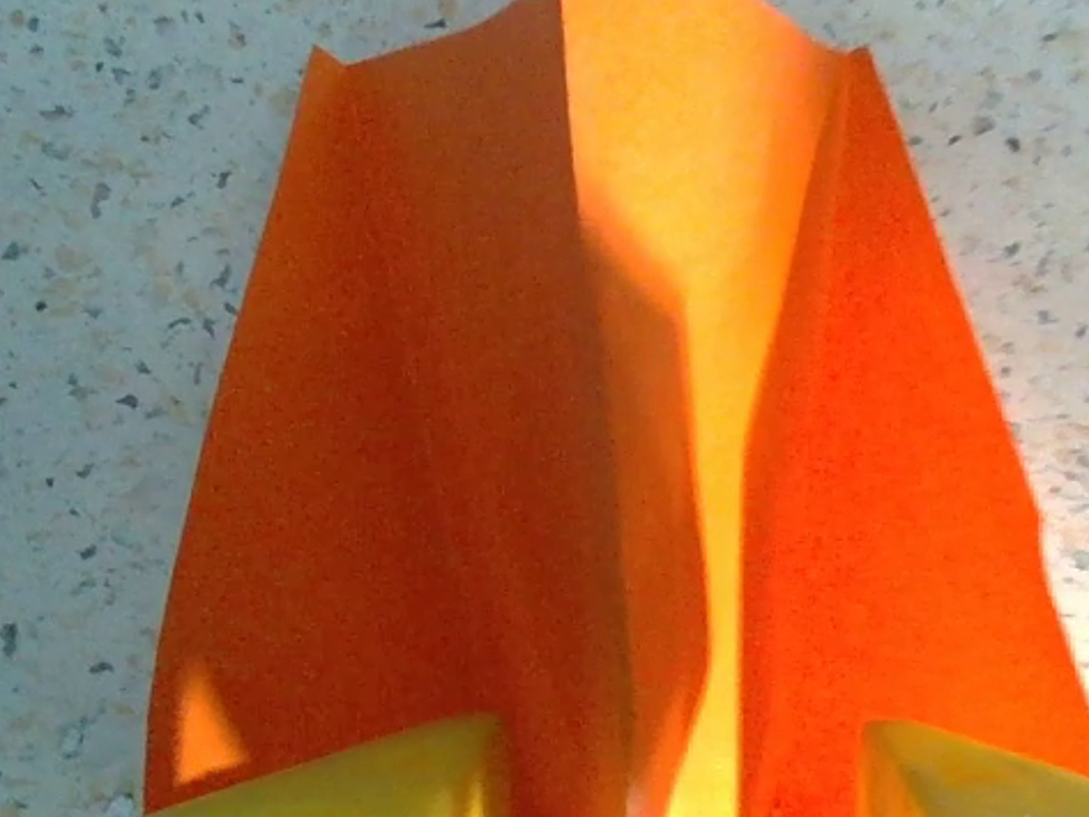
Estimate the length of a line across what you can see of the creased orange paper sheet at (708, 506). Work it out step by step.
Real span ~ 11.9 cm
Opposite edges: (218, 393), (1044, 584)
Span in pixels = sqrt((1044 - 218)**2 + (584 - 393)**2) = 848 px
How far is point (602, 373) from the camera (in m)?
0.098
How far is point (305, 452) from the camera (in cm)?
11.8
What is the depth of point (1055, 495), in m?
0.135
